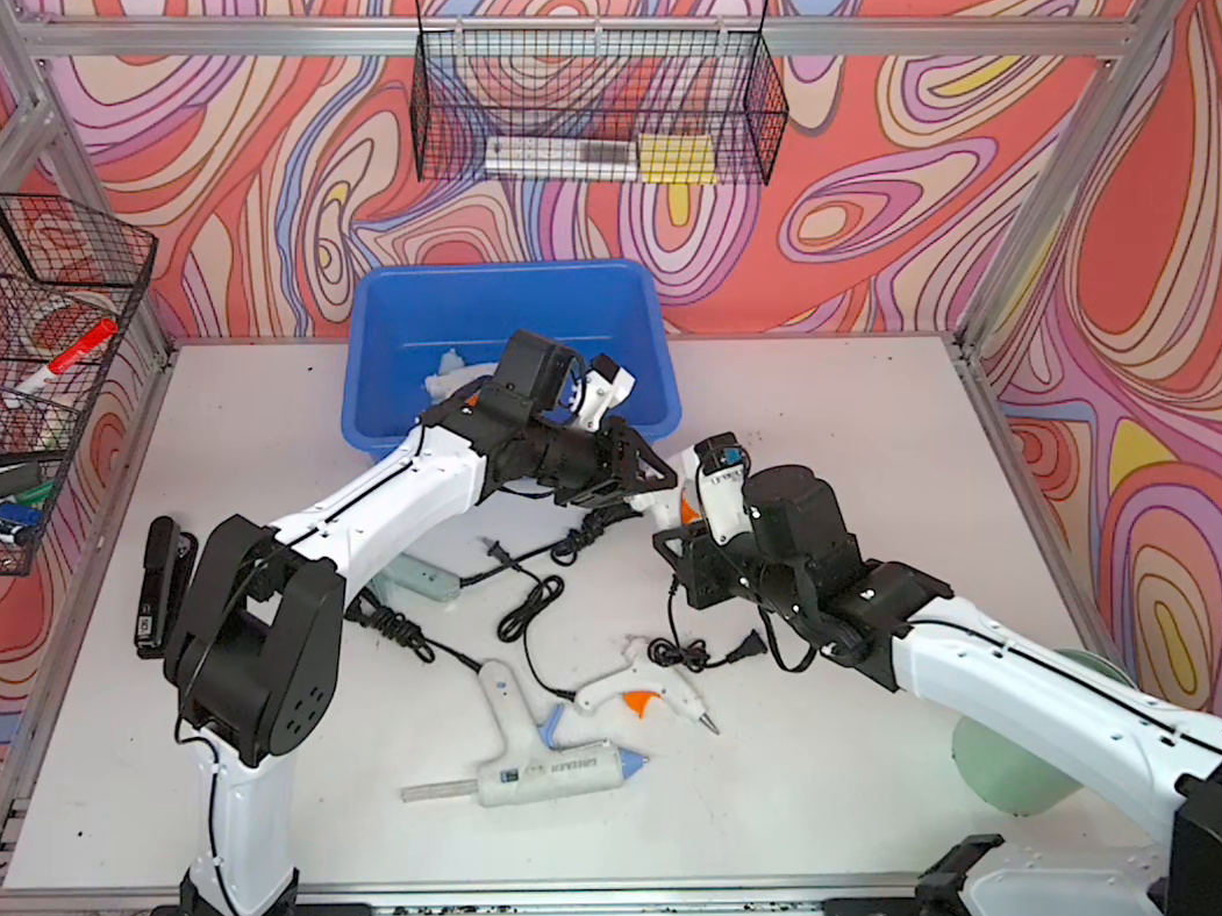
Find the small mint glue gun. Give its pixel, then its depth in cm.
(451, 365), 116.3 cm
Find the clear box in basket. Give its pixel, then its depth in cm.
(507, 157), 83.8 cm
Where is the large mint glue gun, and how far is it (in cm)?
(422, 575), 96.0 cm
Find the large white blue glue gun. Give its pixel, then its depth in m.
(534, 767), 0.810 m
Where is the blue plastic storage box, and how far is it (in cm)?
(415, 315), 116.5 cm
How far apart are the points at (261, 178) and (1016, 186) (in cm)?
95.7
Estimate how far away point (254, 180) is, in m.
1.071
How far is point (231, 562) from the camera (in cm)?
51.8
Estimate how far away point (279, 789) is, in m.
0.582
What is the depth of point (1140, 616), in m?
0.941
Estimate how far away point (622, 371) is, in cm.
85.2
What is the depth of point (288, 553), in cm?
52.3
